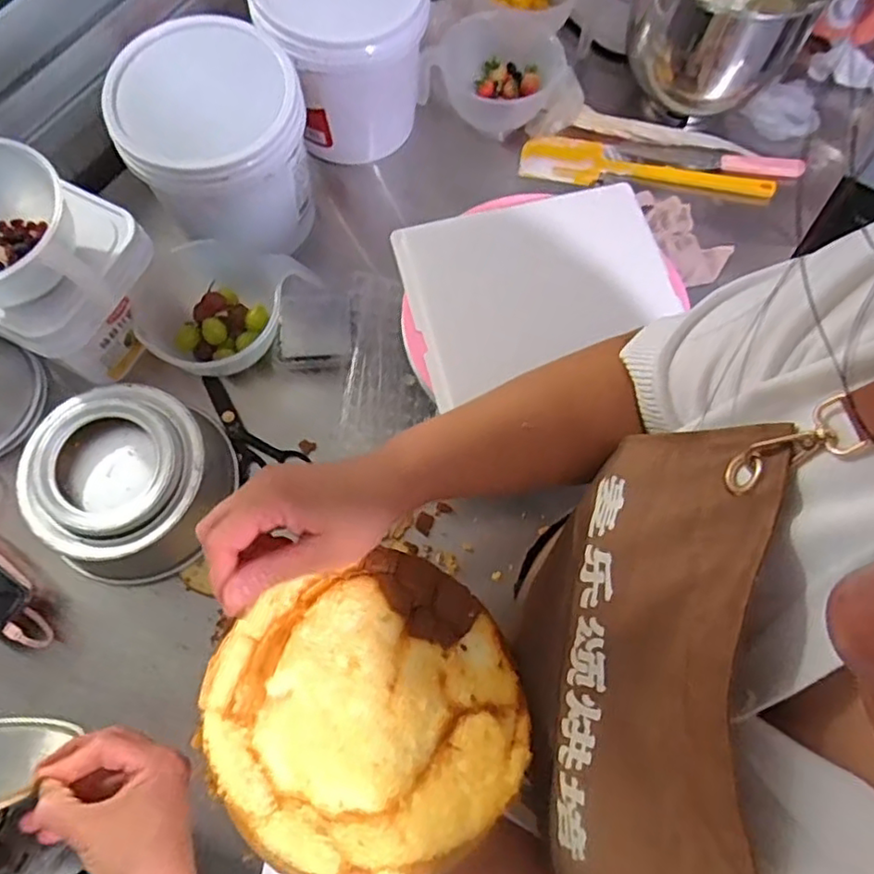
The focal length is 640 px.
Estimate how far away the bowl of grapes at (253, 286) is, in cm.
72.2
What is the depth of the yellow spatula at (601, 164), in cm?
85.5
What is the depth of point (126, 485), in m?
0.622
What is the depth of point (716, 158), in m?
0.860
